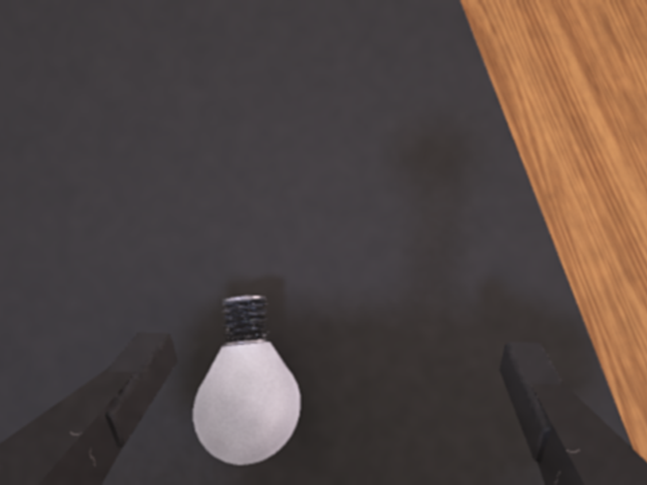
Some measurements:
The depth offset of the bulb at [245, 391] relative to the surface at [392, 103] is -6.1 cm.
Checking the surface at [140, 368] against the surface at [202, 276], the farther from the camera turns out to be the surface at [202, 276].
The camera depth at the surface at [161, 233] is 18.2 cm.
